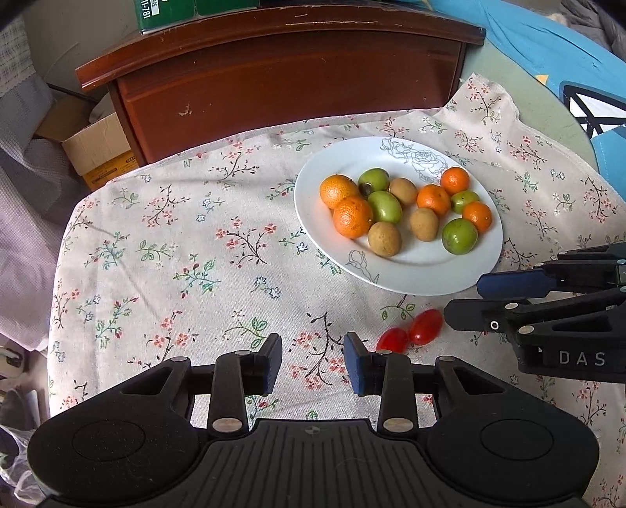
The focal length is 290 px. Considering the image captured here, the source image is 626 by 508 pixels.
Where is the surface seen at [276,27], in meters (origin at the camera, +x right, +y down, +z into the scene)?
(-0.035, -0.228, 0.203)

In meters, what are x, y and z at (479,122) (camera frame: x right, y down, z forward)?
(0.245, -0.216, 0.337)

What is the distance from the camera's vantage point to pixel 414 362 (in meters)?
0.188

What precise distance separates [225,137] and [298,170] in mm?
101

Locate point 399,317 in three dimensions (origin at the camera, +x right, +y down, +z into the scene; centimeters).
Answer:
(6.5, 3.5, 21.0)

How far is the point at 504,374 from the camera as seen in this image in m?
0.177

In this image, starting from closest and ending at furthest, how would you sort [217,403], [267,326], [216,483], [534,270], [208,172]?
[216,483] < [217,403] < [534,270] < [267,326] < [208,172]

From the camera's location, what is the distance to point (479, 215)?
0.738ft

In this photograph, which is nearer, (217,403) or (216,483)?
(216,483)

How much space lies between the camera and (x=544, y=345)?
3.24 inches

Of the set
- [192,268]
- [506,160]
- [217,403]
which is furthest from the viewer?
[506,160]

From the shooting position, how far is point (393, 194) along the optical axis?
0.811 feet

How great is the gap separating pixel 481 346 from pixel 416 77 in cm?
34.1

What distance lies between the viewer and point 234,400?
2.82 inches

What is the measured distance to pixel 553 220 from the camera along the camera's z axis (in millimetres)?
271

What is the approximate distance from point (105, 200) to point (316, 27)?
0.298 m

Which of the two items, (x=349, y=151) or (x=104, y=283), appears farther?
(x=349, y=151)

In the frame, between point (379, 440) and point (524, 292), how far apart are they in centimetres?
15.9

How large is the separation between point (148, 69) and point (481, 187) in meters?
0.365

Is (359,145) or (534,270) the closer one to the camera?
(534,270)

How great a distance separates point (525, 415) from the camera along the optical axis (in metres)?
0.054

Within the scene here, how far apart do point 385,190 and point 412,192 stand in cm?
2.6

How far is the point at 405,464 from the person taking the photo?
1.88 inches
